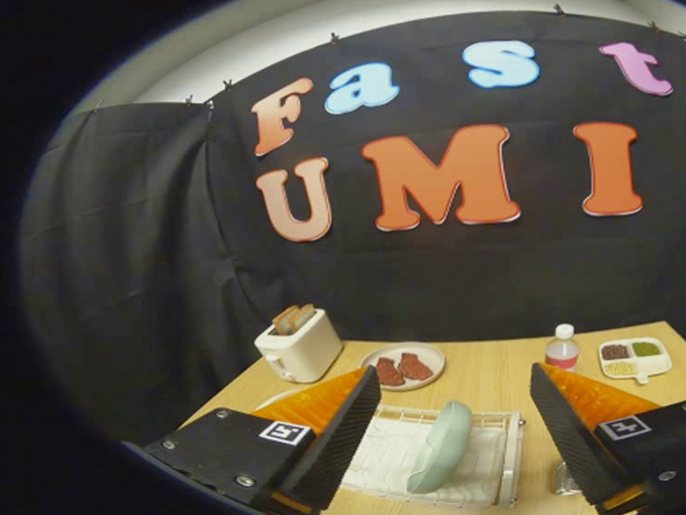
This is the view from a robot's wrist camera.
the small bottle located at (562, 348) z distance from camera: 36.3 centimetres
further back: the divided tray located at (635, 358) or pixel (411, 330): Pixel (411, 330)
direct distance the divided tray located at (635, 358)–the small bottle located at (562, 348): 25.7 centimetres
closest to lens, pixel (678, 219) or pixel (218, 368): Pixel (678, 219)
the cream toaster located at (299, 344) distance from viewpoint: 66.7 centimetres
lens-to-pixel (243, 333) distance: 115.2 centimetres
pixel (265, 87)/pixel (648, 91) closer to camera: Pixel (648, 91)
